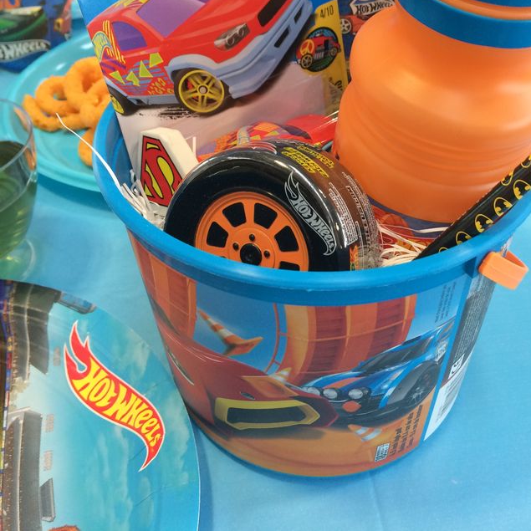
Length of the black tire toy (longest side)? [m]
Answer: 0.074 meters.
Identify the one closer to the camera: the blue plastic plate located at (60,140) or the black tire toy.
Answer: The black tire toy.
